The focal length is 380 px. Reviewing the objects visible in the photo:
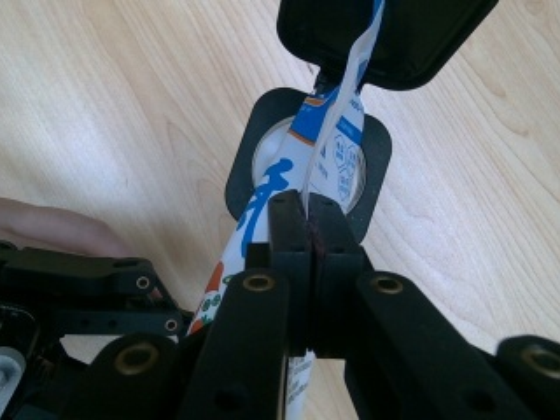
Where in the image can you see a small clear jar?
(266, 153)

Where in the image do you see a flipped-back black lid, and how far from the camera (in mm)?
(384,35), 164 mm

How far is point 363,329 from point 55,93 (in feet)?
0.91

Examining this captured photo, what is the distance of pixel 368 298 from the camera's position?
0.07 metres

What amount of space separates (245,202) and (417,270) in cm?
15.3

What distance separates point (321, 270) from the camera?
0.267ft

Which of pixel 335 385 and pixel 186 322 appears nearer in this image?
pixel 186 322

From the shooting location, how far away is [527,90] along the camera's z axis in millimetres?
287

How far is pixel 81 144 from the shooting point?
0.860 ft

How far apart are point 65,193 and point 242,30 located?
17.1 cm

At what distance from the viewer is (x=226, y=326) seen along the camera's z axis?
61 mm

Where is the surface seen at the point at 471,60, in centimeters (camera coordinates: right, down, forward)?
(14.2, -11.1, 28.4)

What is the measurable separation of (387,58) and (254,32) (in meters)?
0.13

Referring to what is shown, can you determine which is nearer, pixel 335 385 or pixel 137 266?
pixel 137 266

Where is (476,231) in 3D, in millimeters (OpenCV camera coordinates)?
(143, 16, 280)

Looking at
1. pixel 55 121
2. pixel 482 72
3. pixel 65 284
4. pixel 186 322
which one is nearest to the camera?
pixel 65 284

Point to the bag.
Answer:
(336, 132)

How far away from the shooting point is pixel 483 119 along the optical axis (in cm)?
28.3

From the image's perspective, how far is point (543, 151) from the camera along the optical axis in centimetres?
28.6

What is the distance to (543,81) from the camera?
0.29m
